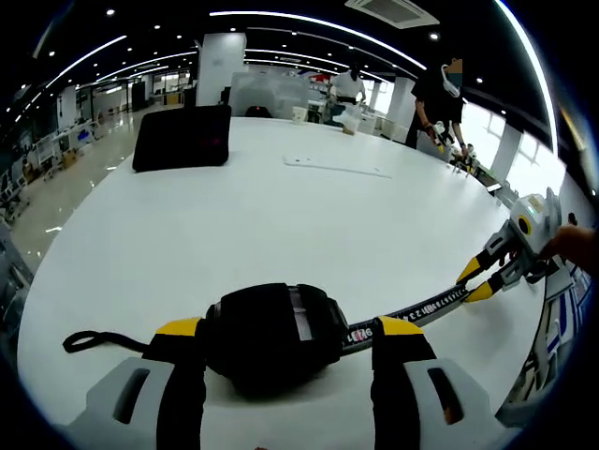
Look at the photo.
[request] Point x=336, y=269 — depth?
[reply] ~9.0 in
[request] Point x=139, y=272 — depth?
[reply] ~6.9 in
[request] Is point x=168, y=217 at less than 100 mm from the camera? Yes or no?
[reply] no
